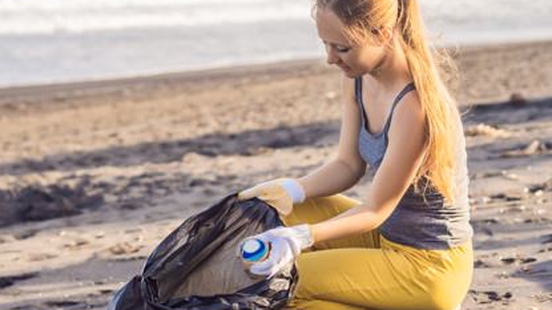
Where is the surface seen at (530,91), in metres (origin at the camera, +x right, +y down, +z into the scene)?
(2.78, -0.70, 11.76)

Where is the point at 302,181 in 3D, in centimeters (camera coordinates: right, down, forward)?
(10, 10, 383)

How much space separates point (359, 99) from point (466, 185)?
49 cm

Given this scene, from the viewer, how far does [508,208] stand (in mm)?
6198

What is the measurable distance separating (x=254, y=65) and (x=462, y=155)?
1295cm

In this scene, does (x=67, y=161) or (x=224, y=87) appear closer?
(x=67, y=161)

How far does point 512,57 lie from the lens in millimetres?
15985

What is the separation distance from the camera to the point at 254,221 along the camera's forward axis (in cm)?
354

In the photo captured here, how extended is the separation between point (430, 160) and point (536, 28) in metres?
20.1

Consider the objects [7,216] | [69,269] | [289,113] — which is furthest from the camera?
[289,113]

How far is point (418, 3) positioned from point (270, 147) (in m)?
5.88

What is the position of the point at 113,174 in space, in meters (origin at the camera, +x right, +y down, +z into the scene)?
(-1.30, 0.16, 8.53)

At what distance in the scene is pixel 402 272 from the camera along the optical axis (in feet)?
11.9

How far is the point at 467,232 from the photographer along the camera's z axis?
377 centimetres

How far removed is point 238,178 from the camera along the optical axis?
7.98 meters

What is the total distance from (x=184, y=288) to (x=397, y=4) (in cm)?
115

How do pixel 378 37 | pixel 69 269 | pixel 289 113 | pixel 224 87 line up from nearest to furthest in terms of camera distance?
pixel 378 37 → pixel 69 269 → pixel 289 113 → pixel 224 87

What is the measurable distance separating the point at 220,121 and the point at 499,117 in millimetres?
2889

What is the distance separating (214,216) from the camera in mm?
3514

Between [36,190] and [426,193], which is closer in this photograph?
[426,193]

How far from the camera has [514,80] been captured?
12994 millimetres

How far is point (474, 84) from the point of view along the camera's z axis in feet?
42.6
